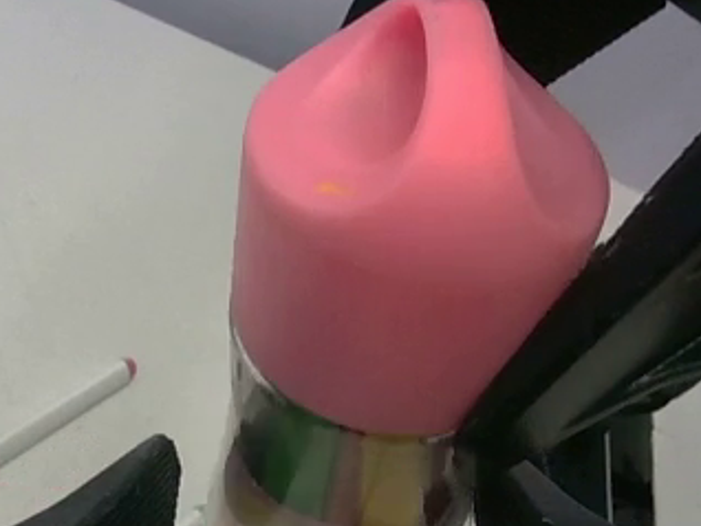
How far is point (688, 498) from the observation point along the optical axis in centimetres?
53.9

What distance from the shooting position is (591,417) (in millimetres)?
106

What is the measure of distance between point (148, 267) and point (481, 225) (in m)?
0.461

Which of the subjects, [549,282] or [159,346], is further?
[159,346]

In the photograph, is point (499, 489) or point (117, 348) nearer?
point (499, 489)

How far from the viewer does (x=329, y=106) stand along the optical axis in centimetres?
8.4

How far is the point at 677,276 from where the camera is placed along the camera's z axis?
85mm

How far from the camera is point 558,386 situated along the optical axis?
9.2 cm

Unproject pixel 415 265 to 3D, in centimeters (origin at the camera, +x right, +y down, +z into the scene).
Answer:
(0.6, 0.0, 7.9)

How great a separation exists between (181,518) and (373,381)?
0.344 metres

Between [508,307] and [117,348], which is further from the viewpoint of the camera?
[117,348]

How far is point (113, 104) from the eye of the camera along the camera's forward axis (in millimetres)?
614

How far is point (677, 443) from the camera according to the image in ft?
1.877

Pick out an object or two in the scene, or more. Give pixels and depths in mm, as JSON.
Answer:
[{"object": "pink tube", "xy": [404, 258], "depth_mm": 78}]

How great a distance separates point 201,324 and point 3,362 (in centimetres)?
11.2

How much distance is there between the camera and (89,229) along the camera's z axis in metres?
0.523

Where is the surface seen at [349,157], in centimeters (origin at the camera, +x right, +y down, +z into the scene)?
(0.0, -1.0, 8.1)
